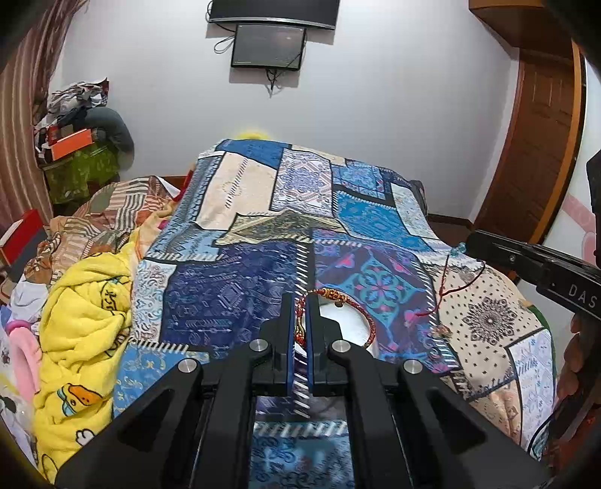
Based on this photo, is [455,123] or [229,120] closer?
[229,120]

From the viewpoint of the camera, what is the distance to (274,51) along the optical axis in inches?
37.39

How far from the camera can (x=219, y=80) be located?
3.500 feet

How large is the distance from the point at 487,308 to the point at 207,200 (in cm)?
62.1

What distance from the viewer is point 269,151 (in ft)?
2.359

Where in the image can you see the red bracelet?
(370, 319)

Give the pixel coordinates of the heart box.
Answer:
(346, 323)

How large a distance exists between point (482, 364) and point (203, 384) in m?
0.359

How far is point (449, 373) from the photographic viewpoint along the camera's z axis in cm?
21.4

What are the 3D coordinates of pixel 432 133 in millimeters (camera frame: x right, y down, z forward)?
(977, -811, 1387)

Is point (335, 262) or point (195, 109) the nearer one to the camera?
point (335, 262)

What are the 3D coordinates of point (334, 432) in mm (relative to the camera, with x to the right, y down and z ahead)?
(29, 170, 154)

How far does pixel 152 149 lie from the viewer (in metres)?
1.235

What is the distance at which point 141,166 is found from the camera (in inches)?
50.72

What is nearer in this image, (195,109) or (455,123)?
(195,109)

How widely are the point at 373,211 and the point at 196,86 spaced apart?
126.7 centimetres

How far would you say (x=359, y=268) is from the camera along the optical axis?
1.089 ft

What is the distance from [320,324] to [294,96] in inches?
56.41

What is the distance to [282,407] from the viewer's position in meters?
0.177
